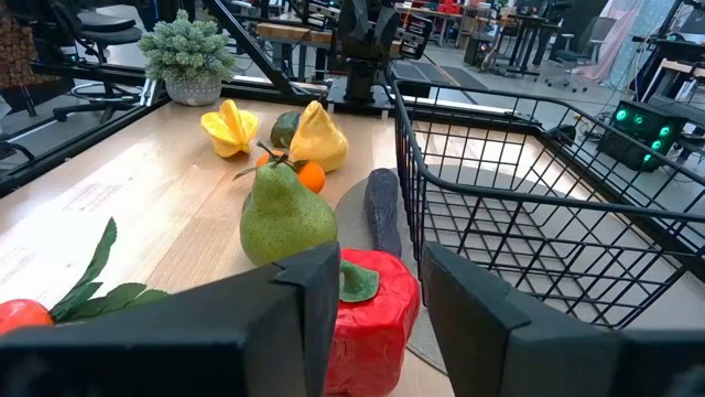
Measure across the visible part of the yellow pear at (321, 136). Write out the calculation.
Real size: about 6.7 cm
Opposite edges: (297, 126), (347, 147)
Size in pixels = sqrt((347 - 297)^2 + (147 - 126)^2) = 54 px
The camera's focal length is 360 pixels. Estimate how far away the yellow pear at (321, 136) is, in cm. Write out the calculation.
Depth = focal length * real size / size in pixels = 360 * 6.7 / 54 = 44.7 cm
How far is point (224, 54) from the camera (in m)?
0.61
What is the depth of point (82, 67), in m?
0.72
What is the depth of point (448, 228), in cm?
39.4
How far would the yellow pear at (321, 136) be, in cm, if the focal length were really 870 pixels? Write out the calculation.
Depth = focal length * real size / size in pixels = 870 * 6.7 / 54 = 107.9 cm
